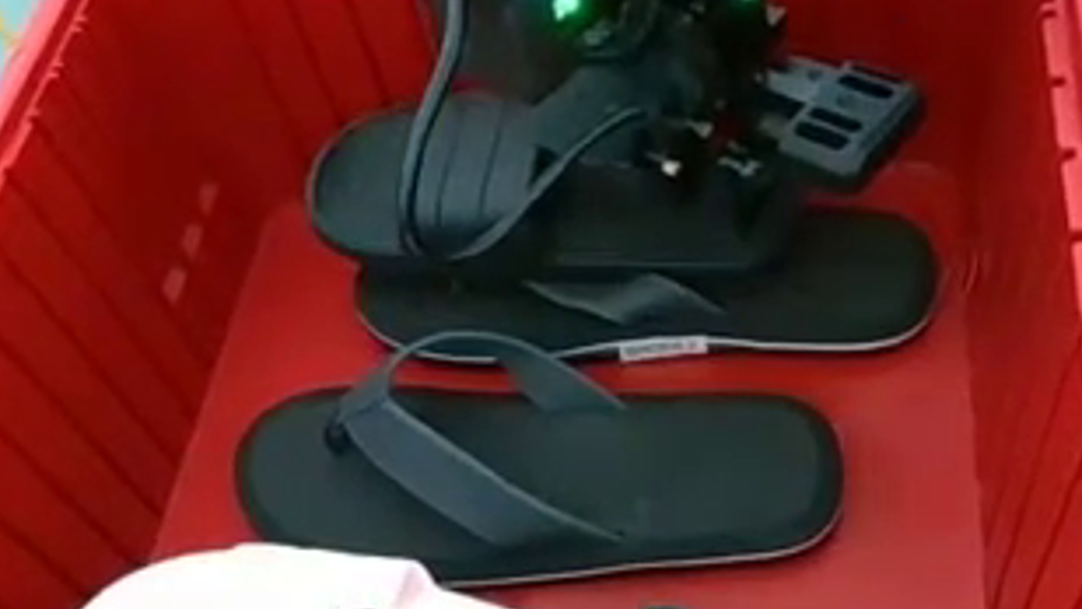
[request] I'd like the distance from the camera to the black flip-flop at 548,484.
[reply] Somewhere near 0.53 metres.
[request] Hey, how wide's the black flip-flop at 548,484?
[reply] That'd be about 0.11 metres.
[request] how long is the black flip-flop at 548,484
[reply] My estimate is 0.30 metres.
